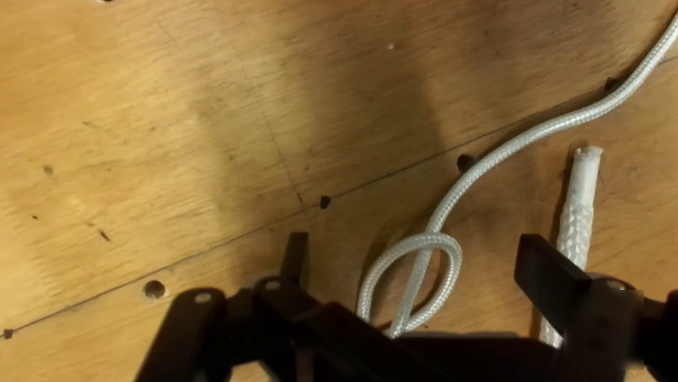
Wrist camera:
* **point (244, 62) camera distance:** 17.2 centimeters.
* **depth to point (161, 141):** 17.4 centimeters.
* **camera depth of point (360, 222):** 18.6 centimeters.
